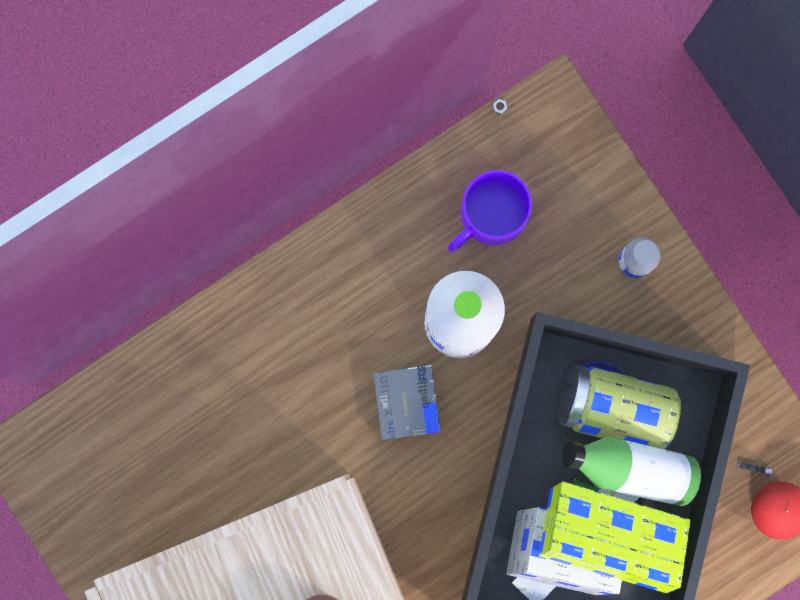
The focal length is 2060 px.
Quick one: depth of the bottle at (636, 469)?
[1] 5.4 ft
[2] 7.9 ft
2
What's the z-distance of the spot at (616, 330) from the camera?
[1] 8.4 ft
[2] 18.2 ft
1
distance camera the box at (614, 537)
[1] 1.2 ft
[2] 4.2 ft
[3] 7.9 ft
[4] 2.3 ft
3
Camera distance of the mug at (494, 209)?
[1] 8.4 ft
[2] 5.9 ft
1
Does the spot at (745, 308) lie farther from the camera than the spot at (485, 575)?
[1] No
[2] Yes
2
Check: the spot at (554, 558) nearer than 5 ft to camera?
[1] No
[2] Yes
1
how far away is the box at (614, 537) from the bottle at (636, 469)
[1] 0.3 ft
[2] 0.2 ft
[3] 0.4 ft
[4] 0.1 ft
1
